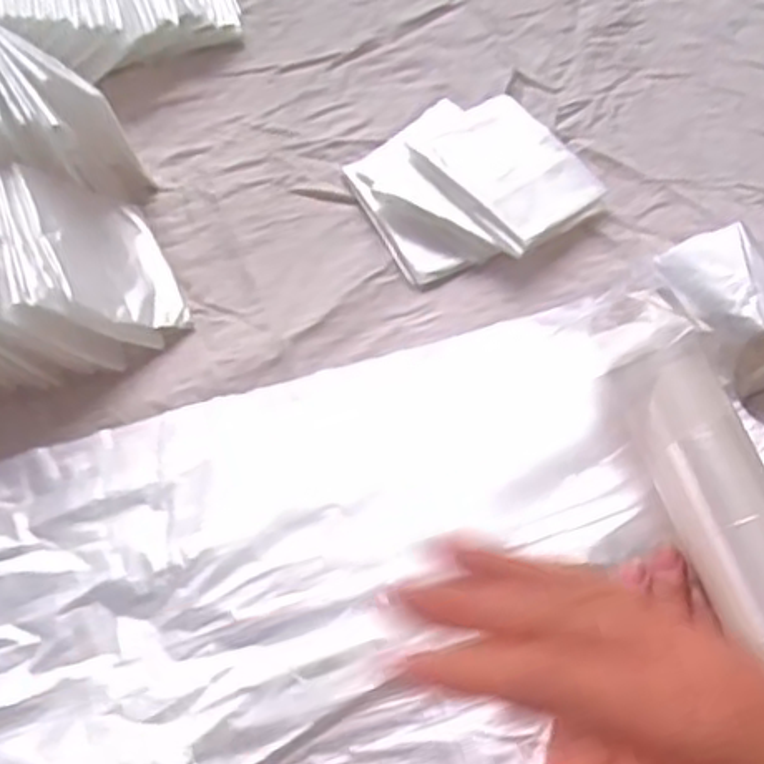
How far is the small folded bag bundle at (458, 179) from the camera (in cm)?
47.5
